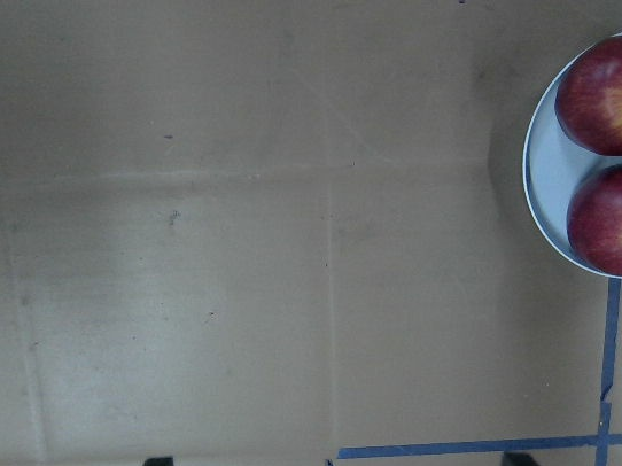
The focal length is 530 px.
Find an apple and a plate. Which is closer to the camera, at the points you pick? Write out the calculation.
Apple: pixel (607, 98), depth ≈ 33.5 cm
Plate: pixel (557, 165), depth ≈ 40.4 cm
Comparison: 33.5 < 40.4
Closer: apple
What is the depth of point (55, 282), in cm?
42.2
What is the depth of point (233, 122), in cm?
40.1
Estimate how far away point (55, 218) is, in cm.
41.2
